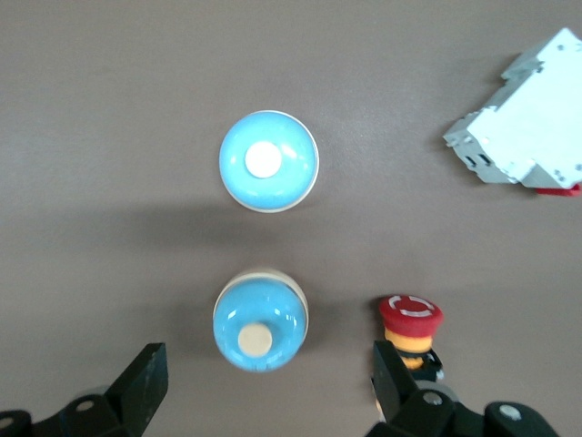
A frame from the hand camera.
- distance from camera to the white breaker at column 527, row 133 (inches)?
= 7.5
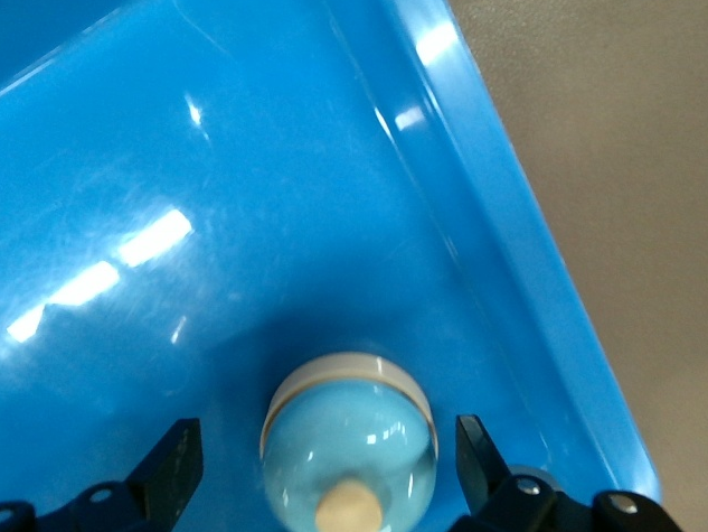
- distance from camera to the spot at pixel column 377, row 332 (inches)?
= 6.1
